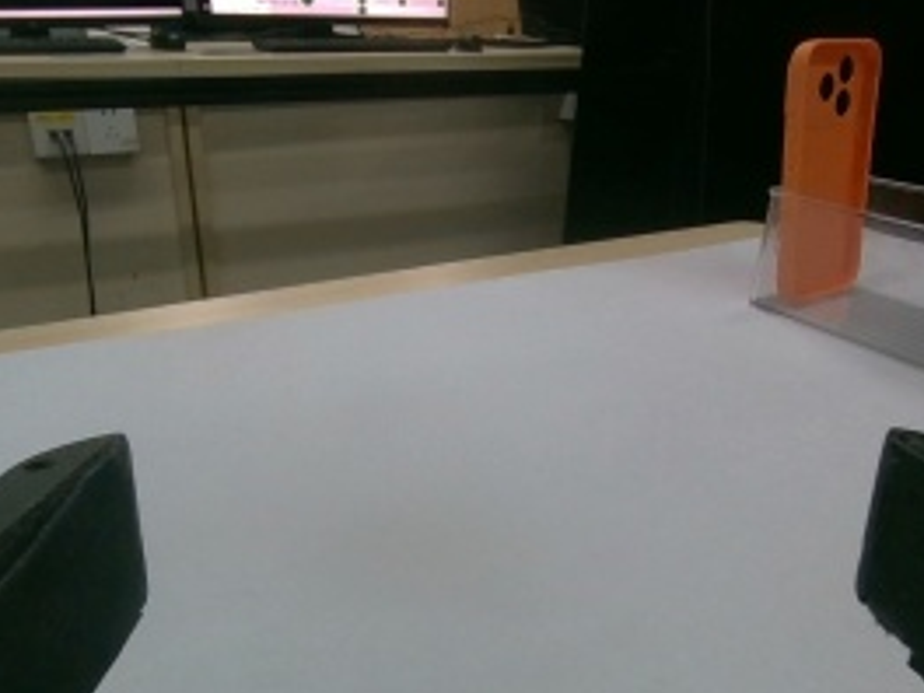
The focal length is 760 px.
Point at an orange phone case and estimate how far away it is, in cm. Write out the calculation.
Location: (834, 64)
Endpoints: (810, 298), (837, 40)
Size in pixels = sqrt((837 - 810)^2 + (298 - 40)^2) = 259 px
Real size ≈ 15.1 cm
Depth = focal length * real size / size in pixels = 760 * 15.1 / 259 = 44.3 cm
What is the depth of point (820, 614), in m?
0.239
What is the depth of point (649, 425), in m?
0.345
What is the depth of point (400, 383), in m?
0.378
